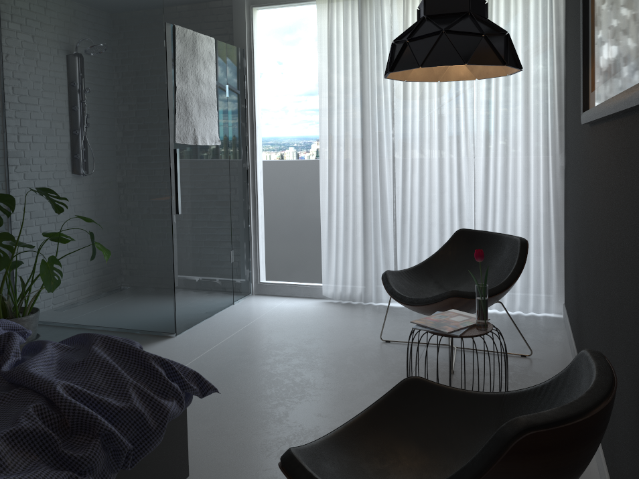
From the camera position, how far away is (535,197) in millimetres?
4273

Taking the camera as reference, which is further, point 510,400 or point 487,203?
point 487,203

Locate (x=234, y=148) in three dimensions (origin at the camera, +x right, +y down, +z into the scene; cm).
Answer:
(-69, -74, 478)

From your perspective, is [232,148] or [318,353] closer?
[318,353]

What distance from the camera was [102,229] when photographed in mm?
4171

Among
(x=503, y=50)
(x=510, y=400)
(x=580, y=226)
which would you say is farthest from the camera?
(x=580, y=226)

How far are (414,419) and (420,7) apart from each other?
5.68ft

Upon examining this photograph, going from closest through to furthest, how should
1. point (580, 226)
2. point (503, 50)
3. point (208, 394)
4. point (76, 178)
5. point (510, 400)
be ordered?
point (510, 400) → point (208, 394) → point (503, 50) → point (580, 226) → point (76, 178)

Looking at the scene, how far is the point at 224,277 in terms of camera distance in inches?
186

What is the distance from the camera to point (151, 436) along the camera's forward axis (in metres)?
1.80

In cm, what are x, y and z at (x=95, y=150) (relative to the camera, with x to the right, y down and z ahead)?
(-156, -62, 410)

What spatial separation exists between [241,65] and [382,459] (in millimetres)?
3742

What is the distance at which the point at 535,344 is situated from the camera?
377cm

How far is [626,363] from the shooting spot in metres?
1.73

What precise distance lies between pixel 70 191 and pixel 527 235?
130 inches

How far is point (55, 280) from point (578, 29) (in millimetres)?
3296

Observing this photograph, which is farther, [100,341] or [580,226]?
[580,226]

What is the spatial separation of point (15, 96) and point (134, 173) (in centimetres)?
115

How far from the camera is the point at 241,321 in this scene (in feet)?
14.4

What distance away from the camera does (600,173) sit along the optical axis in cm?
225

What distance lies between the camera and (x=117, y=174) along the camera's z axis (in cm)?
406

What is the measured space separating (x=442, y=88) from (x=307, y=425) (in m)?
2.70

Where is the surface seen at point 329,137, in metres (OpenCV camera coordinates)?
(0.08, -0.81, 4.64)
